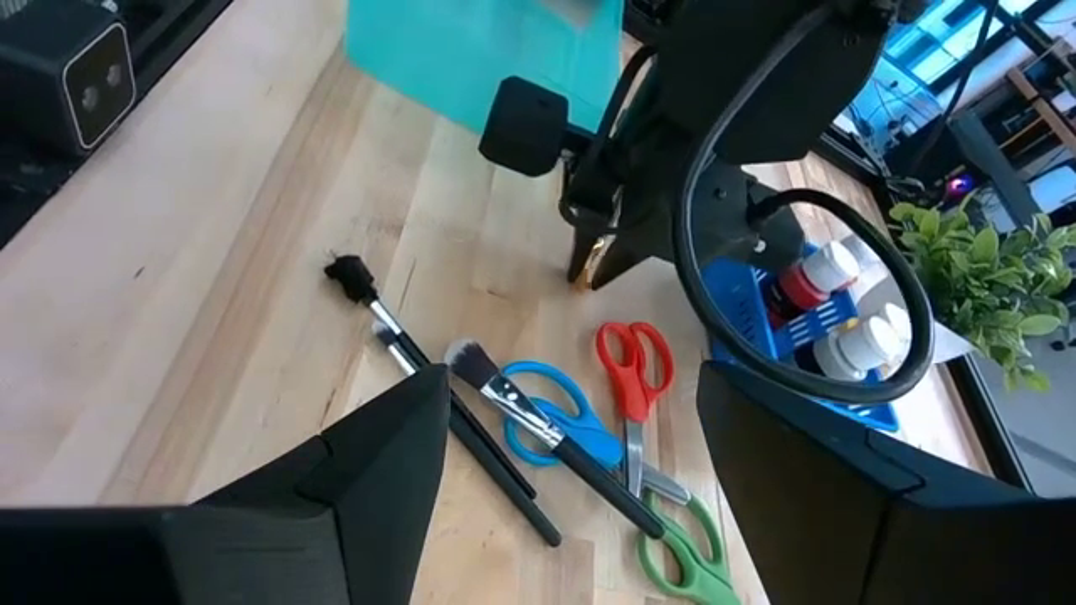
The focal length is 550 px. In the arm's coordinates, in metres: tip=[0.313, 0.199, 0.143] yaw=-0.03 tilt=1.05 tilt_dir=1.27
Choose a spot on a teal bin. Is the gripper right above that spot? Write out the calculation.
Teal bin: pixel (446, 47)
Spot straight below the gripper: (397, 553)
Error right in the image: about -0.026 m, after correcting for the viewing angle (in raw pixels, the point is right of the landing spot)
Error up in the image: about 0.275 m
Image right, in the arm's axes = (cos(yaw), sin(yaw)) = (cos(-0.03), sin(-0.03)) = (1.000, -0.030)
Image up, in the arm's axes = (-sin(yaw), cos(yaw)) = (0.030, 1.000)
Move = error right * image right + error up * image up = -0.026 * (1.000, -0.030) + 0.275 * (0.030, 1.000) = (-0.018, 0.276) m
Goal = tip + move = (0.313, 0.199) + (-0.018, 0.276) = (0.295, 0.475) m
Distance to move = sqrt((-0.018)^2 + 0.276^2) = 0.277 m
Lined up (within 0.02 m)? 0.277 >= 0.02, so no
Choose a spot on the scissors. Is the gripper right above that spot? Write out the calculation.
Scissors: pixel (636, 395)
Spot straight below the gripper: (397, 553)
Error right in the image: about 0.125 m
Error up in the image: about 0.096 m
Image right, in the arm's axes = (cos(yaw), sin(yaw)) = (cos(-0.03), sin(-0.03)) = (1.000, -0.030)
Image up, in the arm's axes = (-sin(yaw), cos(yaw)) = (0.030, 1.000)
Move = error right * image right + error up * image up = 0.125 * (1.000, -0.030) + 0.096 * (0.030, 1.000) = (0.128, 0.092) m
Goal = tip + move = (0.313, 0.199) + (0.128, 0.092) = (0.441, 0.291) m
Distance to move = sqrt(0.128^2 + 0.092^2) = 0.158 m
Lined up (within 0.02 m)? 0.158 >= 0.02, so no
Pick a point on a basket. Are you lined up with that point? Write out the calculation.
Basket: pixel (733, 278)
Spot straight below the gripper: (397, 553)
Error right in the image: about 0.201 m
Error up in the image: about 0.191 m
Image right, in the arm's axes = (cos(yaw), sin(yaw)) = (cos(-0.03), sin(-0.03)) = (1.000, -0.030)
Image up, in the arm's axes = (-sin(yaw), cos(yaw)) = (0.030, 1.000)
Move = error right * image right + error up * image up = 0.201 * (1.000, -0.030) + 0.191 * (0.030, 1.000) = (0.207, 0.185) m
Goal = tip + move = (0.313, 0.199) + (0.207, 0.185) = (0.520, 0.384) m
Distance to move = sqrt(0.207^2 + 0.185^2) = 0.278 m
Lined up (within 0.02 m)? 0.278 >= 0.02, so no
